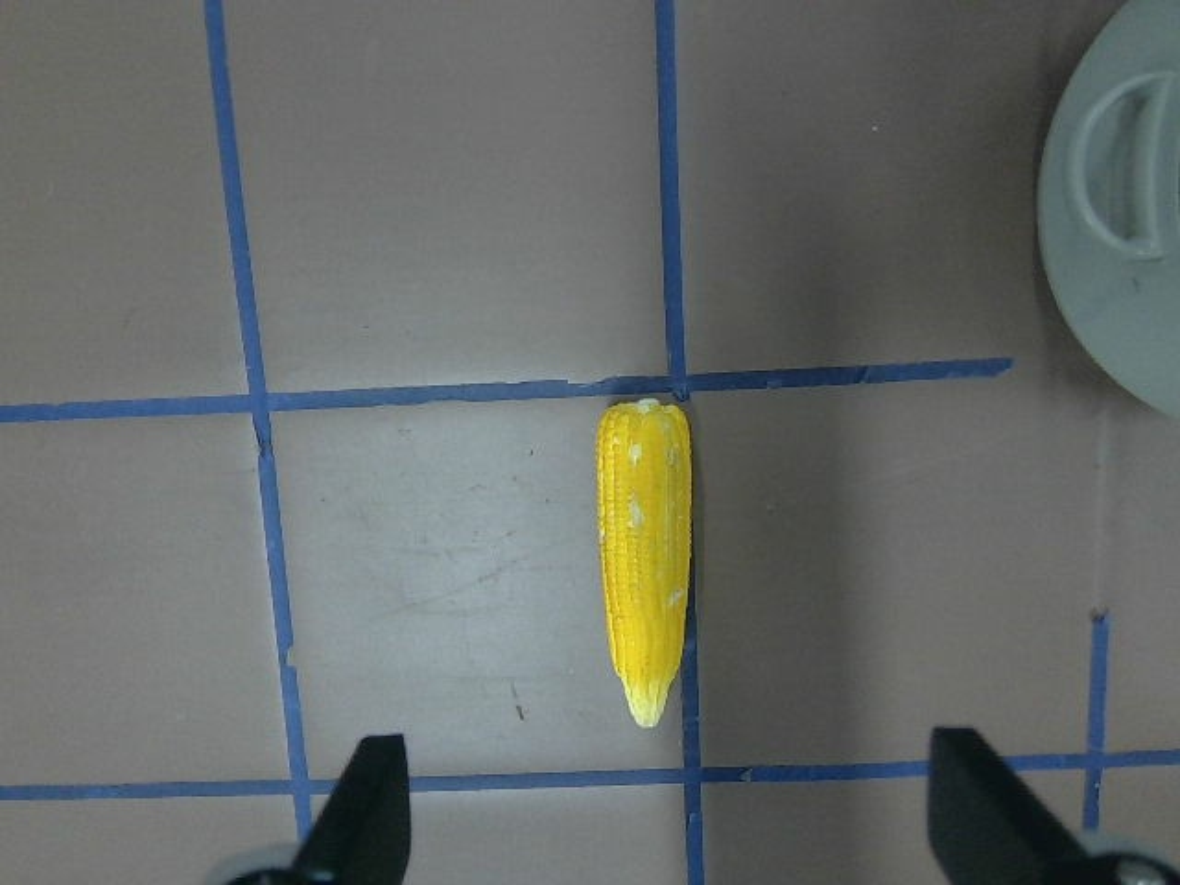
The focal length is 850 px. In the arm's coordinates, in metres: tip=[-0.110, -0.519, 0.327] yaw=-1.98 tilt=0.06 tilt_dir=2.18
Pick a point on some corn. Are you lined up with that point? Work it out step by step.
Corn: pixel (646, 456)
Spot straight below the gripper: (636, 474)
Error right in the picture: about 0.005 m
Error up in the picture: about 0.009 m
Picture right, in the arm's axes = (cos(yaw), sin(yaw)) = (cos(-1.98), sin(-1.98)) = (-0.398, -0.917)
Picture up, in the arm's axes = (-sin(yaw), cos(yaw)) = (0.917, -0.398)
Move = error right * picture right + error up * picture up = 0.005 * (-0.398, -0.917) + 0.009 * (0.917, -0.398) = (0.006, -0.008) m
Goal = tip + move = (-0.110, -0.519) + (0.006, -0.008) = (-0.104, -0.527) m
Length of the move = sqrt(0.006^2 + (-0.008)^2) = 0.010 m
Lined up (within 0.02 m)? 0.010 < 0.02, so yes
